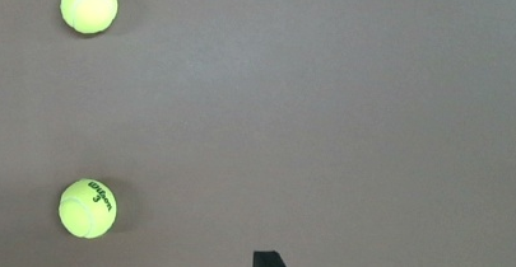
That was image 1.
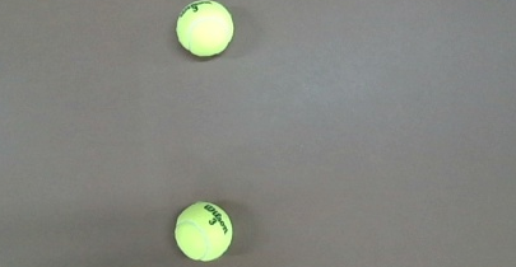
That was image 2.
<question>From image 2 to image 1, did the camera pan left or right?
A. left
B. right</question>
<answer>B. right</answer>
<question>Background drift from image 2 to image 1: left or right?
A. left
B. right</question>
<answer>A. left</answer>
